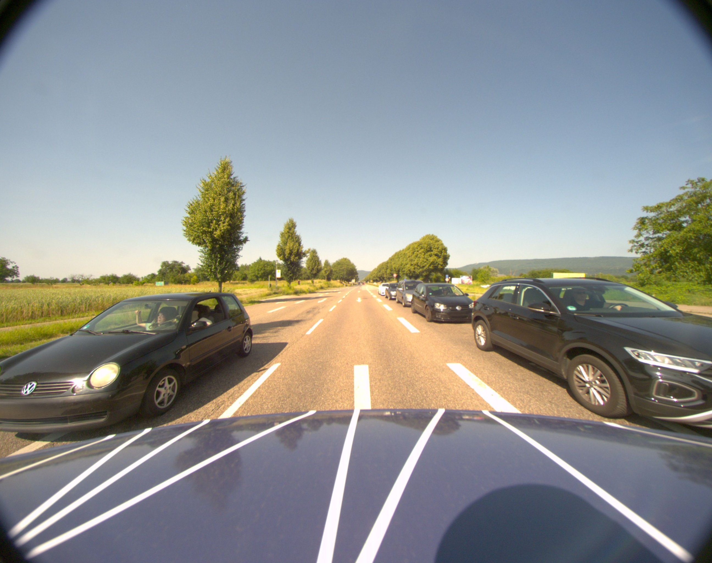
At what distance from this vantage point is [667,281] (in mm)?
21186

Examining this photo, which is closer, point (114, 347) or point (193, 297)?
point (114, 347)

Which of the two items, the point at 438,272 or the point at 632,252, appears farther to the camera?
the point at 438,272

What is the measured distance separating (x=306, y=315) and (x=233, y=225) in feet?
33.8

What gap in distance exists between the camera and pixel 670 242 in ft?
68.3

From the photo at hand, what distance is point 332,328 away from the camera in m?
9.10

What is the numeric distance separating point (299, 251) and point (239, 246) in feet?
63.1

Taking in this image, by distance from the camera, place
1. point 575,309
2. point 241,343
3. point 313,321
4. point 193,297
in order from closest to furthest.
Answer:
point 575,309 < point 241,343 < point 313,321 < point 193,297

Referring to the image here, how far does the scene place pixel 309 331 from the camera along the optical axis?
8.61 m

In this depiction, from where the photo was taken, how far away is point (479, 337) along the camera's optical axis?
542 cm

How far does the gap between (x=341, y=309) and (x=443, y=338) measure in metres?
8.81

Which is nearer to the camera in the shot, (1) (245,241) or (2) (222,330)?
(2) (222,330)

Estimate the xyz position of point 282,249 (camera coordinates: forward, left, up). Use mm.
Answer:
(37642, 11284, 5245)

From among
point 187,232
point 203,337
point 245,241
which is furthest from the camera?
point 245,241

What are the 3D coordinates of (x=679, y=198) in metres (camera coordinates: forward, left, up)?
(21.14, -27.22, 7.24)

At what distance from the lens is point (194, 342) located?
11.8ft

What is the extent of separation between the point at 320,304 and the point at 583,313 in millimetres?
16378

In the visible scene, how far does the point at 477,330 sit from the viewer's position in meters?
5.55

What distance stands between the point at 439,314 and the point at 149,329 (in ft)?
25.3

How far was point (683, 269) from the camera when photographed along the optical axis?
67.6 ft

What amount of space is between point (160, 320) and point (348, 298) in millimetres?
20182

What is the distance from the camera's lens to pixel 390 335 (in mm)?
7768

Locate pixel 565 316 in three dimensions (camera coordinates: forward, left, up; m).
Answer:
(4.22, -3.51, -0.54)
